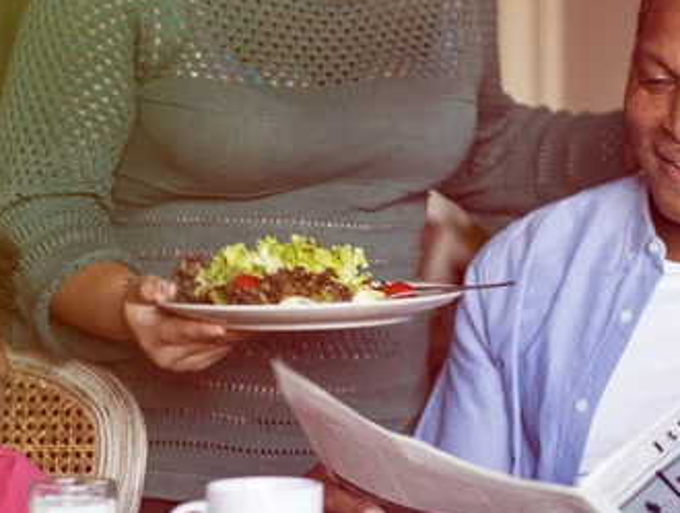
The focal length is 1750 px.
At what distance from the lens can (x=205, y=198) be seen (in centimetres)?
216

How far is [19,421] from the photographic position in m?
2.10

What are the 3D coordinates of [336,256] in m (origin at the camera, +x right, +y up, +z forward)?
(0.00, 0.00, 1.99)

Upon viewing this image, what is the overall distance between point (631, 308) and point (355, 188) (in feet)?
1.43

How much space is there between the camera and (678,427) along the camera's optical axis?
1425mm

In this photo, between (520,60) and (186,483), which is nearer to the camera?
(186,483)

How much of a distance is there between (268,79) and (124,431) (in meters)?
0.47

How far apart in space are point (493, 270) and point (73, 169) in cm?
51

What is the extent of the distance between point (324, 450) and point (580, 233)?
59 cm

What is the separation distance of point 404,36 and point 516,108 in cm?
31

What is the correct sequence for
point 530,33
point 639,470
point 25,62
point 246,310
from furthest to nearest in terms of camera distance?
1. point 530,33
2. point 25,62
3. point 246,310
4. point 639,470

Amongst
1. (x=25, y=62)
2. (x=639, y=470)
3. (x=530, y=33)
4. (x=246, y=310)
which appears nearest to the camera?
(x=639, y=470)

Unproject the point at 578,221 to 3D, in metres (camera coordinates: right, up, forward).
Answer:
(0.29, 0.04, 2.10)

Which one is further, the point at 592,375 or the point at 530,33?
the point at 530,33

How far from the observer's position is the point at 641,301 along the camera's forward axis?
193 centimetres

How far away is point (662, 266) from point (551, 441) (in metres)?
0.24

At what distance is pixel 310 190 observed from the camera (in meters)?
2.19

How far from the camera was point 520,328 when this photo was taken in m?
2.04

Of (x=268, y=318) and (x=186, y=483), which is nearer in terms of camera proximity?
(x=268, y=318)

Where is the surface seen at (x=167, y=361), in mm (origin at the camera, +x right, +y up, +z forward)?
(-186, -114, 1907)

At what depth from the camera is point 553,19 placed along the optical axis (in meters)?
3.54

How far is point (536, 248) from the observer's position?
209 centimetres

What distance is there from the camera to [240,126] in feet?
6.89
